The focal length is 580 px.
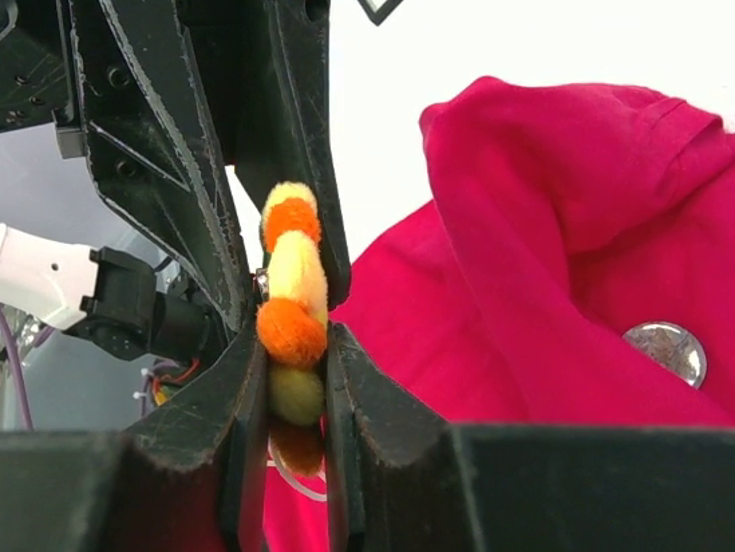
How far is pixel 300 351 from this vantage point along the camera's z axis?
0.116 m

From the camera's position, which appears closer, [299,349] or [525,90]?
[299,349]

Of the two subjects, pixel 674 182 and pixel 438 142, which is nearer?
pixel 438 142

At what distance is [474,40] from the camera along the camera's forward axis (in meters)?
0.491

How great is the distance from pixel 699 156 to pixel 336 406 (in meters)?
0.307

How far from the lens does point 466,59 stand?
490 mm

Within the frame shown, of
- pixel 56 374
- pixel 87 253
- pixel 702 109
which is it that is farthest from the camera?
pixel 56 374

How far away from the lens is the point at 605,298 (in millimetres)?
349

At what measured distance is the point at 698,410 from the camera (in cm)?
27.5

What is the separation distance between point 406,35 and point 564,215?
1.016 feet

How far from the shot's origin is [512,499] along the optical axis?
33 mm

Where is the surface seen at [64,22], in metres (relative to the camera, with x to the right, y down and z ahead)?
(-0.091, -0.076, 0.163)

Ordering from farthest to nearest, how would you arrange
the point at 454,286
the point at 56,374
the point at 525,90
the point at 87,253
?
the point at 56,374 → the point at 87,253 → the point at 454,286 → the point at 525,90

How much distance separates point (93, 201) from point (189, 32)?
71.6 cm

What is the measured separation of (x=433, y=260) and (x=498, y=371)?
0.315 feet

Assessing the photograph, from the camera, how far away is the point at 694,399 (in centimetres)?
27.6

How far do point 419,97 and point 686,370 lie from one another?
12.14 inches

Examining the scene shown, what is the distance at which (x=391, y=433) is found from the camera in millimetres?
77

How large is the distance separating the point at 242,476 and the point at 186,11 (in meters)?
0.124

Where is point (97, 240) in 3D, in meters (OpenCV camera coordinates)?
(-0.401, -0.053, 0.823)

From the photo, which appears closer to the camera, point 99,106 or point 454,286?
point 99,106

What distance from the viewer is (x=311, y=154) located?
14.9cm

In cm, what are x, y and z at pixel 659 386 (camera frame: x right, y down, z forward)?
(13.1, 5.0, 27.8)
